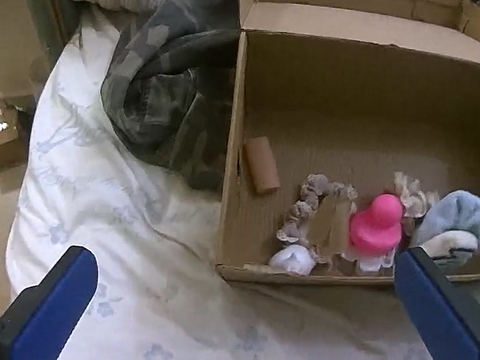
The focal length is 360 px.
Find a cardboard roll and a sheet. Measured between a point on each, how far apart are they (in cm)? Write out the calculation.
Cardboard roll: at (262, 164), depth ~ 32.7 cm
Sheet: at (192, 359), depth ~ 23.3 cm
Gap in the image plane ~ 15.4 cm
Depth gap = 32.7 - 23.3 = 9.4 cm
Distance = sqrt(gap in the image plane**2 + depth gap**2) = sqrt(15.4**2 + 9.4**2) = 18.0 cm
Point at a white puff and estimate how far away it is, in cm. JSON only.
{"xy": [292, 260], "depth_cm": 26.4}
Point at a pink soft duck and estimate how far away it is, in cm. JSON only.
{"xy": [376, 224], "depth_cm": 27.5}
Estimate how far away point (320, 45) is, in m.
0.28
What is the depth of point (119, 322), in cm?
24.6
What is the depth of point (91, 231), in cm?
29.6
